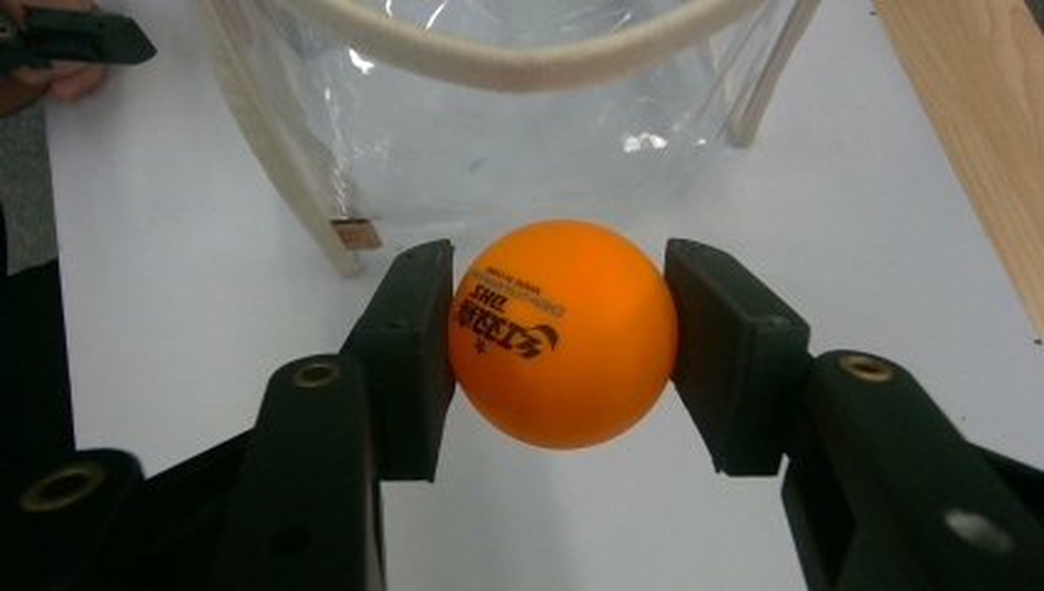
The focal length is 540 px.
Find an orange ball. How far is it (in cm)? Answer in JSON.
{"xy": [562, 321], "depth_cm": 8.8}
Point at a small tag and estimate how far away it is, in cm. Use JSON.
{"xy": [358, 230], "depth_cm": 24.9}
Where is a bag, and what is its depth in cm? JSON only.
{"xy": [454, 119], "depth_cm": 31.0}
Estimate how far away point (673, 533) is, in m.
0.260
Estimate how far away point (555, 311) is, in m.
0.088
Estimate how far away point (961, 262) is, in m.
0.276
